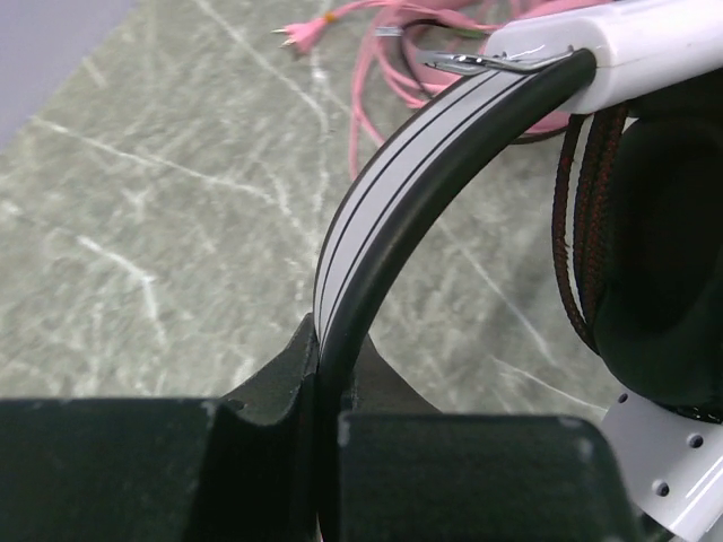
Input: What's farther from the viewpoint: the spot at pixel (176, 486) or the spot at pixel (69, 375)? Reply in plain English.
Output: Probably the spot at pixel (69, 375).
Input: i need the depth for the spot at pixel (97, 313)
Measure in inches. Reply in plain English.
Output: Roughly 16.0 inches.
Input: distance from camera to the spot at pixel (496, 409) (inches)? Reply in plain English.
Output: 13.1 inches from the camera.
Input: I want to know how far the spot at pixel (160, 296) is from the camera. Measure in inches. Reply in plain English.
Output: 15.9 inches or so.
